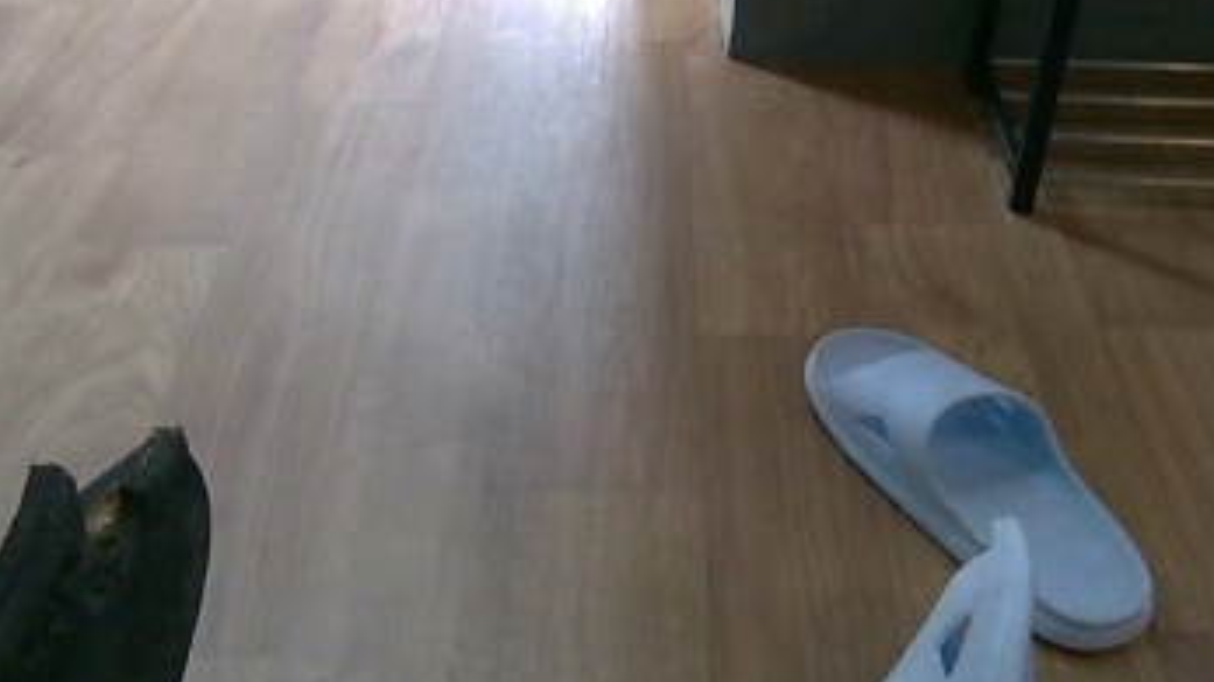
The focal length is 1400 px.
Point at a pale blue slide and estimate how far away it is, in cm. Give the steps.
Position in the image: (967, 456)
Endpoints: (837, 332), (1144, 623)
Span in the image = √((1144 - 837)² + (623 - 332)²) = 423 px
Real span ≈ 23.9 cm
Distance from the camera = focal length · real span / span in the image = 1400 · 23.9 / 423 = 79.1 cm
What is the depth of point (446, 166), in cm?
104.7
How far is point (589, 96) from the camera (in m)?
1.141
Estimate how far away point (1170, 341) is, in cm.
86.5
